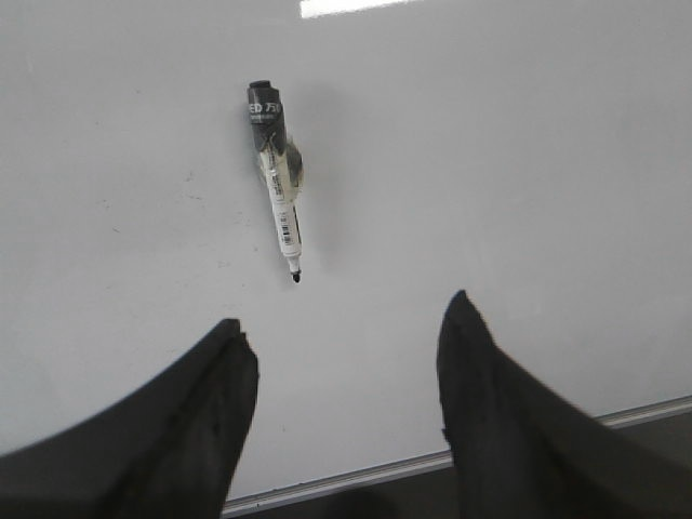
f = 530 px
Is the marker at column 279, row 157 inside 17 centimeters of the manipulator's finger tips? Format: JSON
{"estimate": false}
